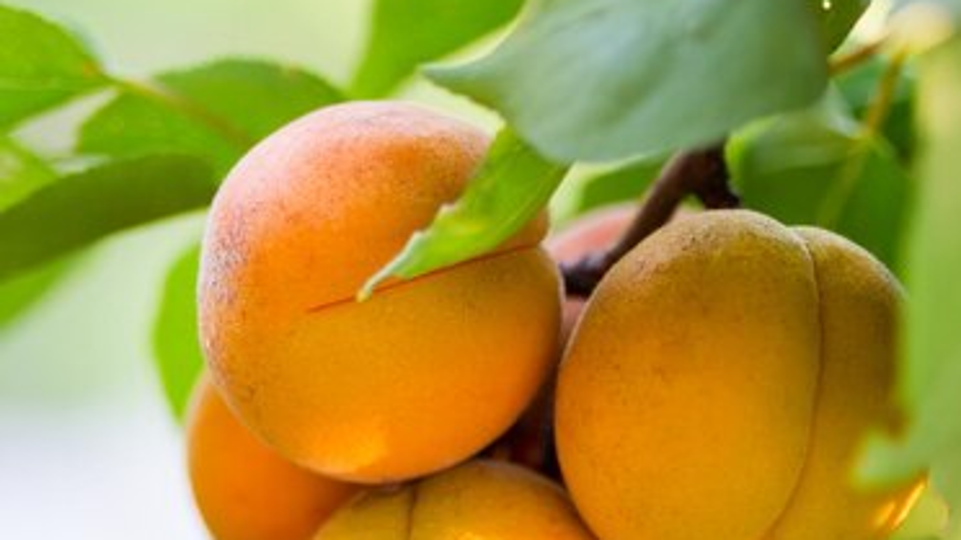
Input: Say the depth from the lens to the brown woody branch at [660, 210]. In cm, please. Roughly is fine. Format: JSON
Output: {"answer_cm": 44}
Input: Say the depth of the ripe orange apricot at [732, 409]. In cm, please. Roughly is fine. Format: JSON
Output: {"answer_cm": 40}
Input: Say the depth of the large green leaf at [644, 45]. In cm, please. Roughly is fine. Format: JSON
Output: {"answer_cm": 36}
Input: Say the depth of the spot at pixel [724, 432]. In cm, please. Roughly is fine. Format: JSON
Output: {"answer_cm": 40}
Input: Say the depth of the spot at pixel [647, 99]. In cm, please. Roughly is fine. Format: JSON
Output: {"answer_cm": 36}
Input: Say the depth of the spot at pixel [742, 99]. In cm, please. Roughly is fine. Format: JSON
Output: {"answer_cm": 35}
